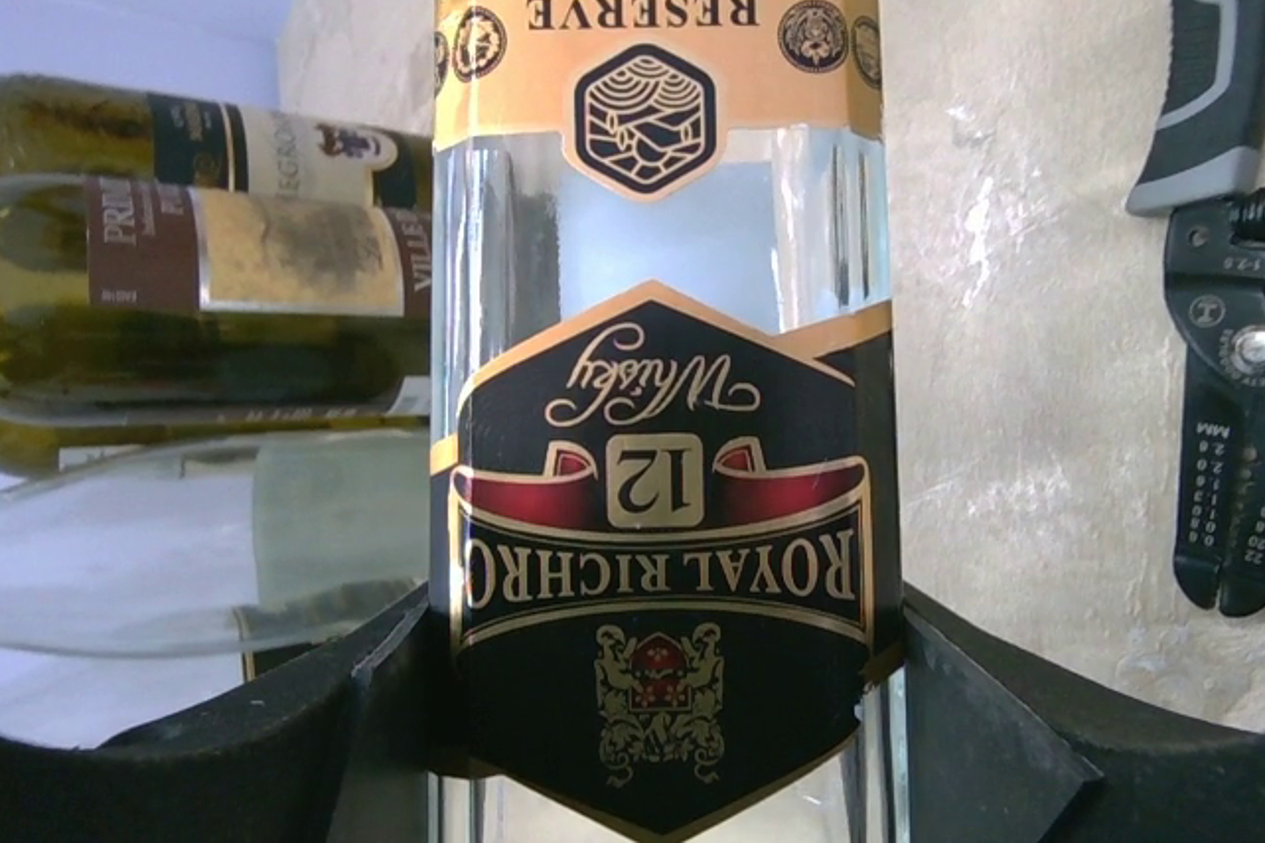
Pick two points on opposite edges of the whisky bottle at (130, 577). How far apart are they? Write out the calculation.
Real size ≈ 7.1 cm
Edges: (127, 455), (133, 656)
Size in the image = √((133 - 127)² + (656 - 455)²) = 201 px
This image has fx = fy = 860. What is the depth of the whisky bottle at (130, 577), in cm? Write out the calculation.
Distance from the camera = focal length × real size / size in the image = 860 × 7.1 / 201 = 30.4 cm
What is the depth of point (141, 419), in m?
0.258
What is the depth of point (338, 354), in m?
0.272
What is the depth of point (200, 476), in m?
0.320
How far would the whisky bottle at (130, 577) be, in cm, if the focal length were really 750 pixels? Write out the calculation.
Distance from the camera = focal length × real size / size in the image = 750 × 7.1 / 201 = 26.5 cm
